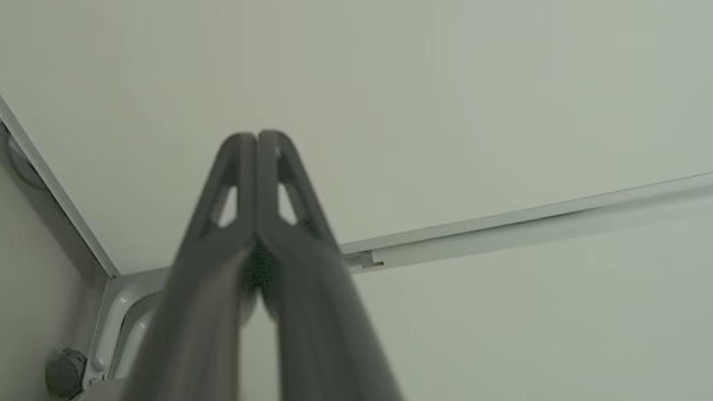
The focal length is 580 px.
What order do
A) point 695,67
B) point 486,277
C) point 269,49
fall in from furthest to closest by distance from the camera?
point 486,277 → point 695,67 → point 269,49

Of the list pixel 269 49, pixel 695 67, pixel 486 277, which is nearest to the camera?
pixel 269 49

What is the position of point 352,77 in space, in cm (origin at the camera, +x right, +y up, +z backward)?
(-0.3, 15.8, -74.0)

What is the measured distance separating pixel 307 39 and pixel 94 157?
13.91 inches

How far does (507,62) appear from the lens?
747 mm

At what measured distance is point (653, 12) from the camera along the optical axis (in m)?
0.720

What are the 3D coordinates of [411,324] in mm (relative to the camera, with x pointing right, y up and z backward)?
(92, -214, -1090)

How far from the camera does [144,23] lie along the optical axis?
25.71 inches

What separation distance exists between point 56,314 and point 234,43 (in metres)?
0.526

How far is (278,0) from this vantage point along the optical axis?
655 millimetres

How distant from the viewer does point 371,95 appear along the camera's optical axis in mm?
761

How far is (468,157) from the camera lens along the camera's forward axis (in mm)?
848

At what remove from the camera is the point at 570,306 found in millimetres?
1080

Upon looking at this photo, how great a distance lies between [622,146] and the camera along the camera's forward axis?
33.77 inches

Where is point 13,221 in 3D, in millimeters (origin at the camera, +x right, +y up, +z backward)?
(-503, -36, -808)

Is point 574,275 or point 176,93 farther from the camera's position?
point 574,275

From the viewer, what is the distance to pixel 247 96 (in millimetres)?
741

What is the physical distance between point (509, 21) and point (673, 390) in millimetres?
909

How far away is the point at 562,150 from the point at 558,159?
1.7cm

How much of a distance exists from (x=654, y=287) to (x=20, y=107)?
103.0 centimetres

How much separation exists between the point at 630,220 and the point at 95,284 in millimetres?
879

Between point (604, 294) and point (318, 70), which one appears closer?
point (318, 70)

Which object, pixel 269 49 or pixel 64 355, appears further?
pixel 64 355
